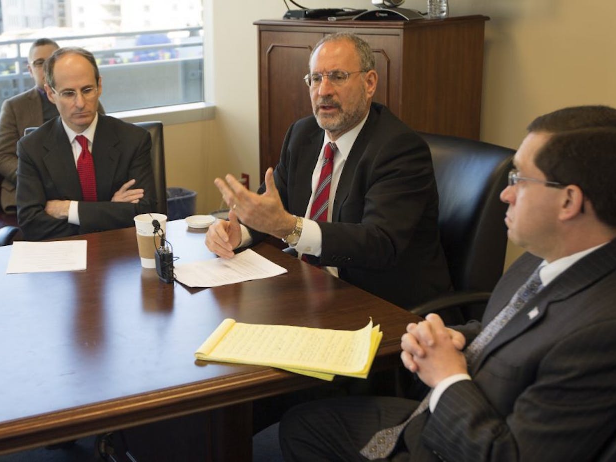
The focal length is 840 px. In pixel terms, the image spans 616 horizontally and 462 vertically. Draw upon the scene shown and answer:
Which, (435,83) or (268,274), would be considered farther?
(435,83)

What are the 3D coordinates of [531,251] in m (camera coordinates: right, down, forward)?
(0.45, 0.04, 1.69)

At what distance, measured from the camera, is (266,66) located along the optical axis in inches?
177

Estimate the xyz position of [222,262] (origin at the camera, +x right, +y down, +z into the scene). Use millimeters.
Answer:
(-260, 95, 2532)

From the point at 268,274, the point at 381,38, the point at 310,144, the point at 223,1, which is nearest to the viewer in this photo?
the point at 268,274

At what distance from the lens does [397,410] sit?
203cm

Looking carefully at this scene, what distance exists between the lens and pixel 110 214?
3.07 meters

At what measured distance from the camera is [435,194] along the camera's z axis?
2.60 m

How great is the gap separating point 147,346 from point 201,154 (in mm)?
3898

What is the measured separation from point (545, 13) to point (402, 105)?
0.78m

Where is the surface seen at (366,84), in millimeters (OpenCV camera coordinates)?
(193, -479, 2745)

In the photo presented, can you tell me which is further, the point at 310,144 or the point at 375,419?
the point at 310,144

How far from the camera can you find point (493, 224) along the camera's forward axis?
2.54 meters

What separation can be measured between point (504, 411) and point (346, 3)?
11.4 feet

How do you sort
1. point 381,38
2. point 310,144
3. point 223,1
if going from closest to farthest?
point 310,144 < point 381,38 < point 223,1

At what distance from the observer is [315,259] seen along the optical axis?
273 centimetres

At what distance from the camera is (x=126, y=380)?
1.73 m

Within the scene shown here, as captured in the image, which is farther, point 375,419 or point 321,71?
point 321,71

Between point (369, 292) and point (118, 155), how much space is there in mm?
1239

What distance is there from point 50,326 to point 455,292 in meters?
1.17

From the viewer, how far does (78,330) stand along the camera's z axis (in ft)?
6.56

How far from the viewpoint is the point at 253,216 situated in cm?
228

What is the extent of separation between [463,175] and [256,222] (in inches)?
29.8
